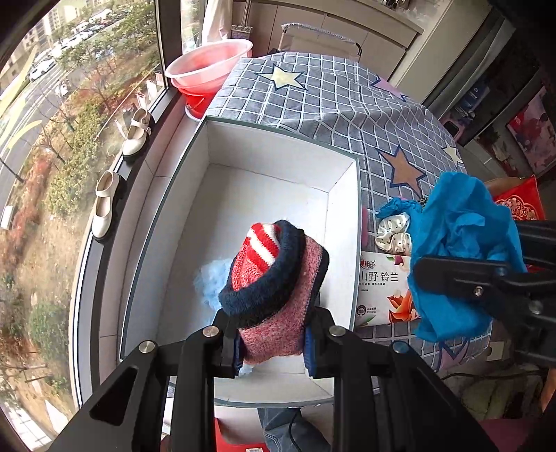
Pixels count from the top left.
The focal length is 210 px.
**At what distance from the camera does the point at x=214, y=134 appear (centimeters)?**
about 24.7cm

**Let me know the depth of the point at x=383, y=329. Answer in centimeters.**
about 27.4cm

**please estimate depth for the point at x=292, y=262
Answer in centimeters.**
about 8.8cm

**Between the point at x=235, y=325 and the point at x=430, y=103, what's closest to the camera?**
the point at x=235, y=325

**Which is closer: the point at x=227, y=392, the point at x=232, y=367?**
the point at x=232, y=367

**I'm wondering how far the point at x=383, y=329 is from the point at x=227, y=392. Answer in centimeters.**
about 24.2cm

